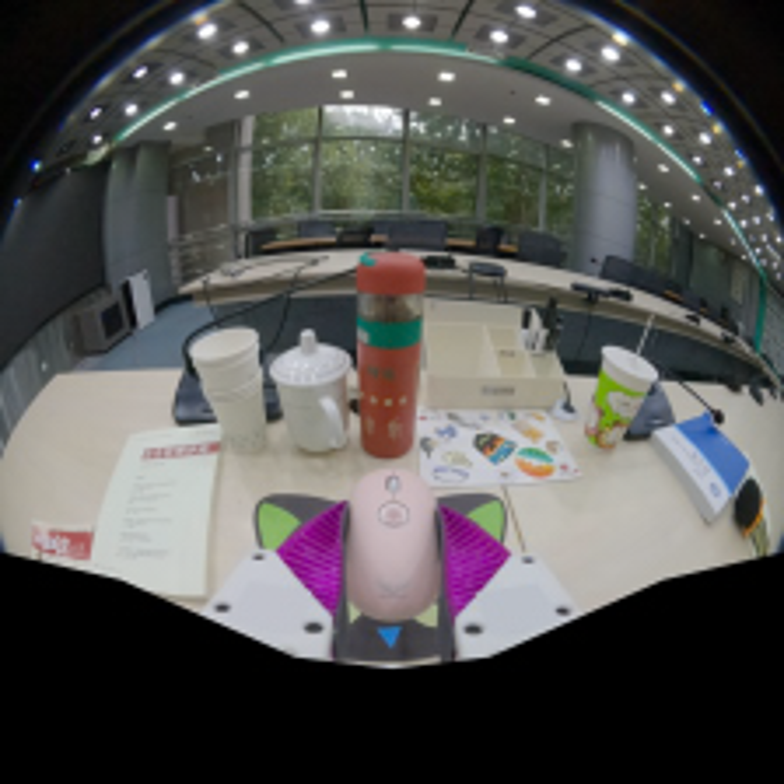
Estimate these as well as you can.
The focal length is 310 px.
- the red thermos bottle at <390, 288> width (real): 57 millimetres
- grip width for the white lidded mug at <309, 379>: 69 millimetres
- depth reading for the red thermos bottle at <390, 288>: 257 millimetres
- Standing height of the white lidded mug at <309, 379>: 122 millimetres
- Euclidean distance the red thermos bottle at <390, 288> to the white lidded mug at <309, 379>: 118 millimetres
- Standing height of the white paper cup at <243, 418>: 83 millimetres
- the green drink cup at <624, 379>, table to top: 133 millimetres
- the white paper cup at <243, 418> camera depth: 319 millimetres
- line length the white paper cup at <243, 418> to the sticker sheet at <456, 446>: 258 millimetres
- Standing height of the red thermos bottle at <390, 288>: 217 millimetres
